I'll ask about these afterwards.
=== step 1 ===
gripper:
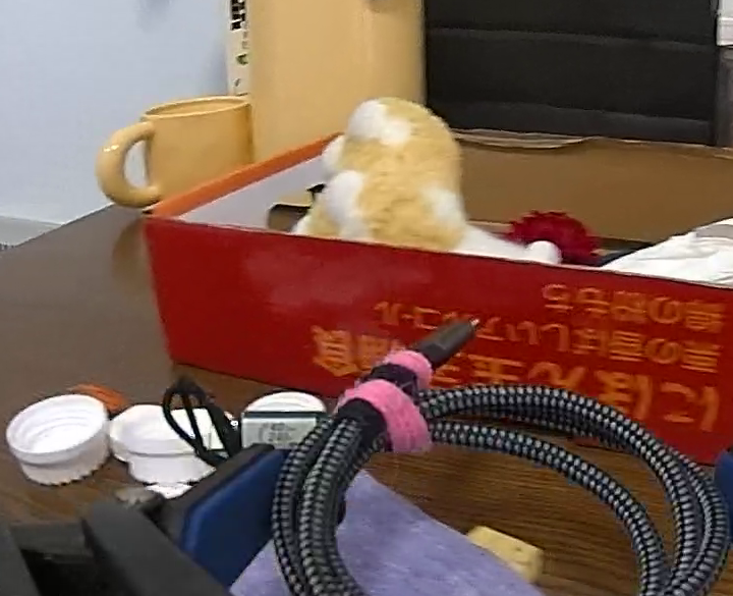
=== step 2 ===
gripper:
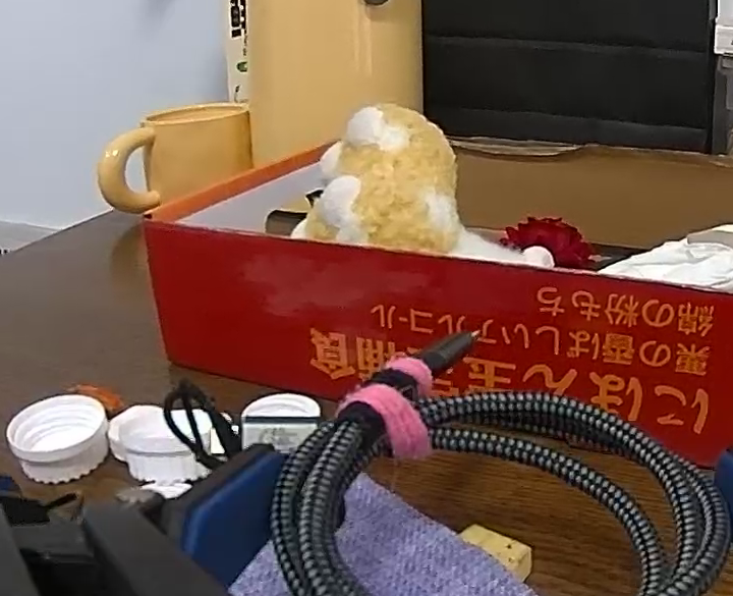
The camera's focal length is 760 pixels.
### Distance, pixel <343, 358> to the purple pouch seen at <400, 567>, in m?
0.119

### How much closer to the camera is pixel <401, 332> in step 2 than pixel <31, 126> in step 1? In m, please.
0.842

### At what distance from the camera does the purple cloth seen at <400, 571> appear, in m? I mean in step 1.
0.189

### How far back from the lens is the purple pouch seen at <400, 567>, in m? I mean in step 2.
0.192

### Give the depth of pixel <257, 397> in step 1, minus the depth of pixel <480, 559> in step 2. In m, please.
0.123

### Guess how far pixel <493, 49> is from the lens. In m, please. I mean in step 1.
0.613

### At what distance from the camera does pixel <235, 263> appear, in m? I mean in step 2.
0.306

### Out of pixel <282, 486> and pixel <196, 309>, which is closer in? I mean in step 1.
pixel <282, 486>

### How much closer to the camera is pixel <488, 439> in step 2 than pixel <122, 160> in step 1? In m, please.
0.410

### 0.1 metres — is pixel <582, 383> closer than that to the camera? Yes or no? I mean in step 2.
no

